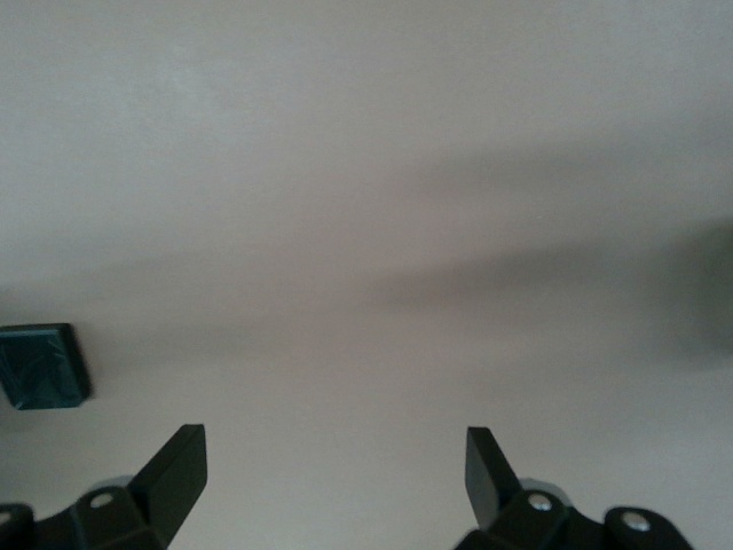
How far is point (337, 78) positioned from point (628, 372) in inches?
14.38

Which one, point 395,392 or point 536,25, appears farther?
point 395,392

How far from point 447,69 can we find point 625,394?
1.106 ft

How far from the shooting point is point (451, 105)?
0.336 meters

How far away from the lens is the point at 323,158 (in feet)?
1.155

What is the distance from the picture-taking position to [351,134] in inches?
13.60

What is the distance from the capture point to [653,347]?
40.0 centimetres

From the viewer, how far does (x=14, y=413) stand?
44.6 cm

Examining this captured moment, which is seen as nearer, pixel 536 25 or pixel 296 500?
pixel 536 25

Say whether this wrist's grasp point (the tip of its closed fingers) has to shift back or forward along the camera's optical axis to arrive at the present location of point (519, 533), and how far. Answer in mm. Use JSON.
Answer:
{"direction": "back", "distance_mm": 70}

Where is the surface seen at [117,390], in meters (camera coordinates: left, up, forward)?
(0.248, -0.112, 0.433)

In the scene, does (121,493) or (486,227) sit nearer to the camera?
(121,493)

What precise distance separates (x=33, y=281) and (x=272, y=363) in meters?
0.226

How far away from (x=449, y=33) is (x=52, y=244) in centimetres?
37.2

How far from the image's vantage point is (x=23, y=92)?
342 mm

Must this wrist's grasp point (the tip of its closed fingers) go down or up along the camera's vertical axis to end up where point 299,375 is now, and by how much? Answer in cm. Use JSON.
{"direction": "down", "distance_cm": 3.4}

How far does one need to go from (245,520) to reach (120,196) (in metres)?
0.363

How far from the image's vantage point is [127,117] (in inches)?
13.61

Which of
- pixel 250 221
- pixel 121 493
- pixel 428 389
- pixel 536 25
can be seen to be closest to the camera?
pixel 121 493

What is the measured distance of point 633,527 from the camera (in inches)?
3.68

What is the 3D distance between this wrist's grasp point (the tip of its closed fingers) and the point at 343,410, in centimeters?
27.8

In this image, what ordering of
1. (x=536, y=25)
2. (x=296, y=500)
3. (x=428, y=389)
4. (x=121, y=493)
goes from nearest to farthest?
(x=121, y=493), (x=536, y=25), (x=428, y=389), (x=296, y=500)

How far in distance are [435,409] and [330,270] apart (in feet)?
0.563

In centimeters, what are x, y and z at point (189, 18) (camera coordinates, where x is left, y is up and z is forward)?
(13.2, 18.9, 32.1)

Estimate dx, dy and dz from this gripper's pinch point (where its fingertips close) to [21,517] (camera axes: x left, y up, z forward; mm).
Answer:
(73, 2, -58)

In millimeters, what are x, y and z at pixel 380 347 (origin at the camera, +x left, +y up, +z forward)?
(-10, -65, 408)

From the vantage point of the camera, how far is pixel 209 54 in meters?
0.329
